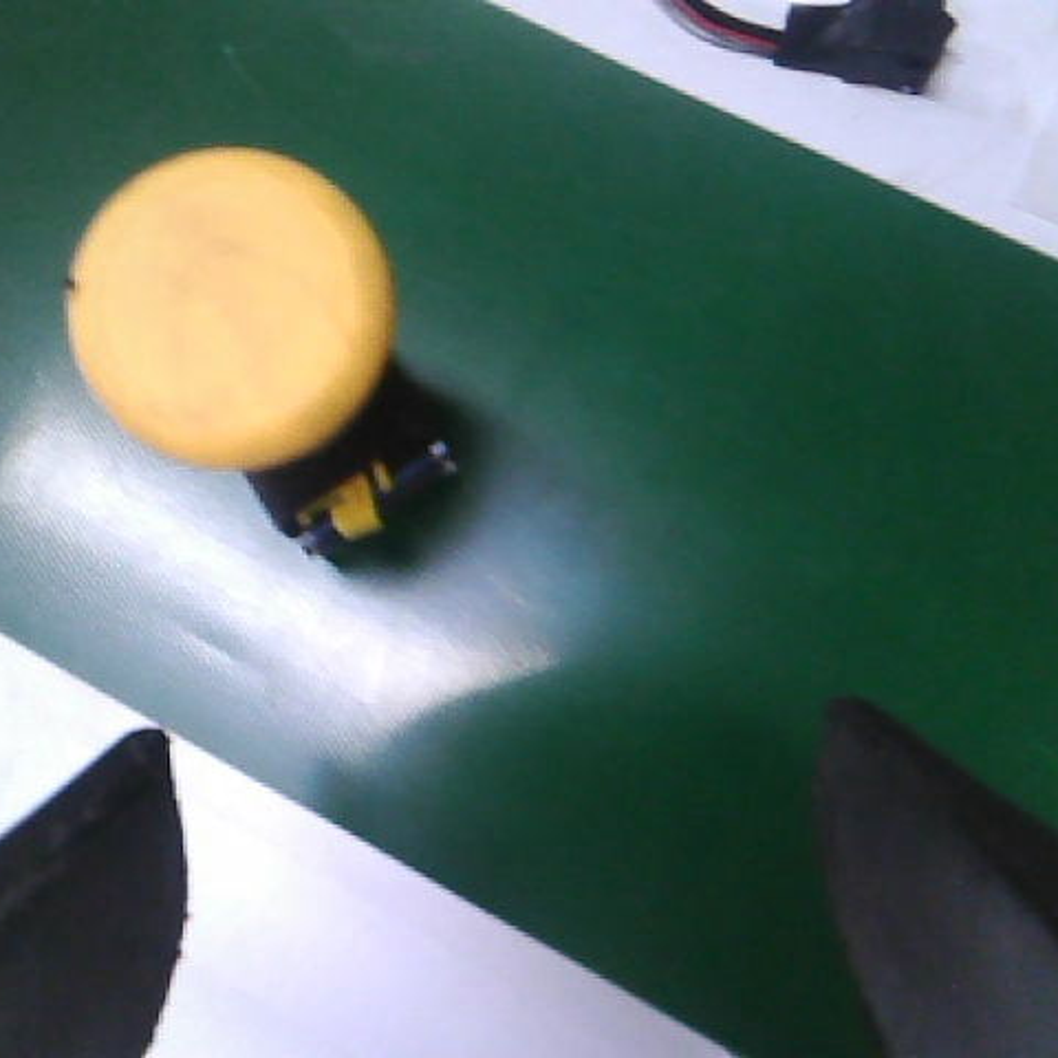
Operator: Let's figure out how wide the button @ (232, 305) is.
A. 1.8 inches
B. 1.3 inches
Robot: B
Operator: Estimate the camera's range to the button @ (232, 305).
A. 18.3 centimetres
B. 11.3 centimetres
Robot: B
